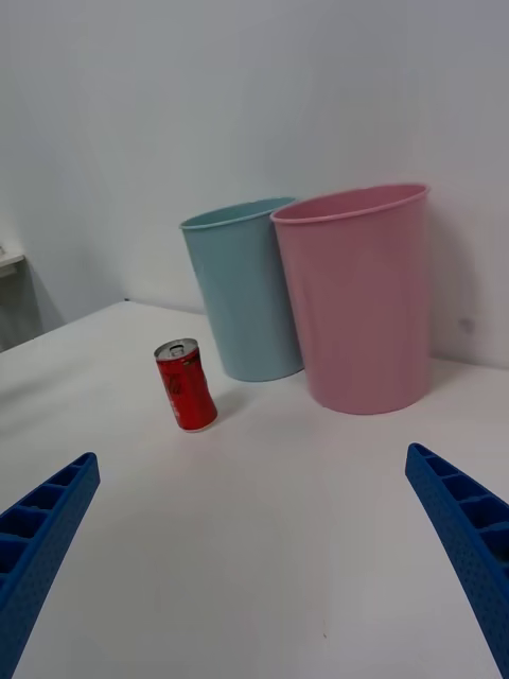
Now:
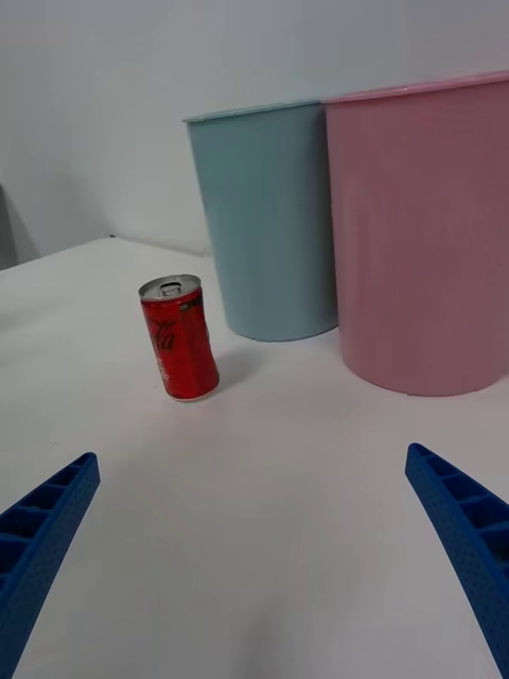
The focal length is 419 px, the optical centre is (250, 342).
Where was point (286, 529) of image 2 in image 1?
[262, 510]
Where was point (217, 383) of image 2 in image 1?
[216, 416]
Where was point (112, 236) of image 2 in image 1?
[127, 299]
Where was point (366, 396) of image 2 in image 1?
[323, 418]
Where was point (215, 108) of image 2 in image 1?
[205, 202]
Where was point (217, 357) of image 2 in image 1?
[215, 397]
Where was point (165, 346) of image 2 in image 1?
[176, 391]
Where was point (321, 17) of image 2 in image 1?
[275, 143]
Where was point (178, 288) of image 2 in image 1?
[182, 349]
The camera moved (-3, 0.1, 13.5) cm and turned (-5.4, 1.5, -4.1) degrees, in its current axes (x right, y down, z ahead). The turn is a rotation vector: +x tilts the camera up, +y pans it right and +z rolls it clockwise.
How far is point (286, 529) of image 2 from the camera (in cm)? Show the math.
Same point in image 1: (262, 510)
Lens distortion: small
Corrected for the turn = (262, 510) rotated by (5.4, -1.5, 4.1) degrees = (241, 466)
Shift in y = 466 − 529 = -63 px
Pixels from centre = 466 − 342 = 124 px
Depth = (focal length × move down − pixels from centre × move ahead) / shift = (419 × 0.1 − 124 × 13.5) / (-63) = (41.9 − 1674) / (-63) = -1632.1 / (-63) = 25.9 cm
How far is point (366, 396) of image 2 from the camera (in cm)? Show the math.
Same point in image 1: (323, 418)
Lens distortion: small
Corrected for the turn = (323, 418) rotated by (5.4, -1.5, 4.1) degrees = (307, 382)
Shift in x = 307 − 366 = -59 px
Pixels from centre = 307 − 250 = 57 px
Depth = (focal length × move right − pixels from centre × move ahead) / shift = (419 × (-3) − 57 × 13.5) / (-59) = (-1257 − 769.5) / (-59) = -2026.5 / (-59) = 34.3 cm
